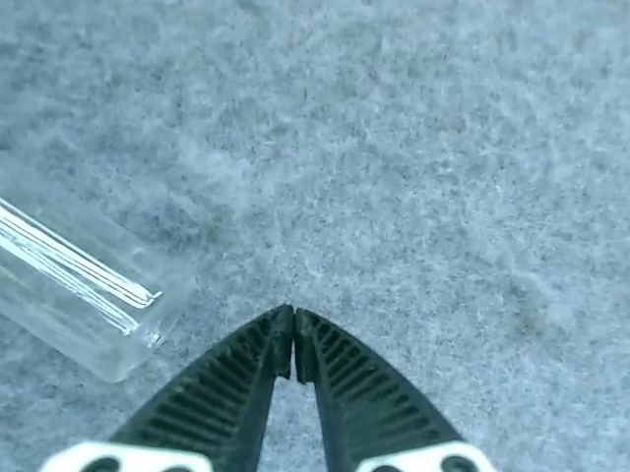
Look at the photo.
Give me the depth of the spot at (242, 446).

8.3 centimetres

Estimate the distance between the camera and the spot at (511, 162).

17.8 centimetres

Which has the larger depth value, the spot at (601, 106) or the spot at (173, 414)?

The spot at (601, 106)

Distance of the spot at (454, 73) from the lens?

18.1 centimetres

Please estimate how far the spot at (248, 178) lies from the spot at (511, 162).

10.5 centimetres

